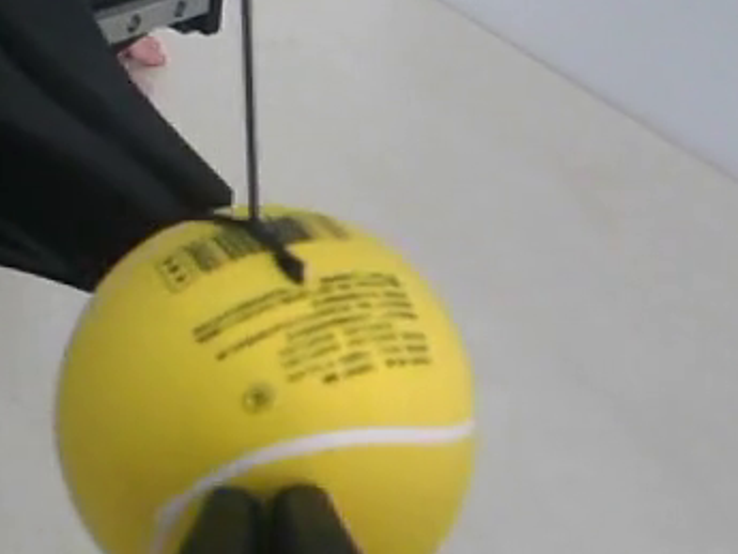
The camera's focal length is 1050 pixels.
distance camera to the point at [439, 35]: 79.9 centimetres
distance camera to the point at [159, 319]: 12.1 centimetres
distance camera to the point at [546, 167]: 63.3 centimetres
